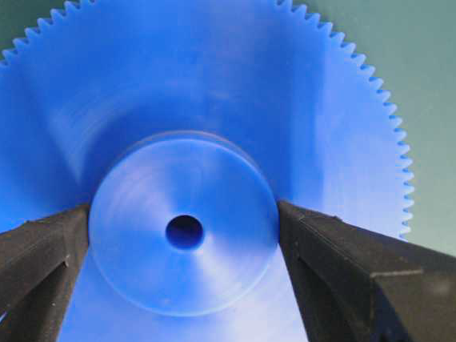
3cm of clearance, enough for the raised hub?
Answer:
No.
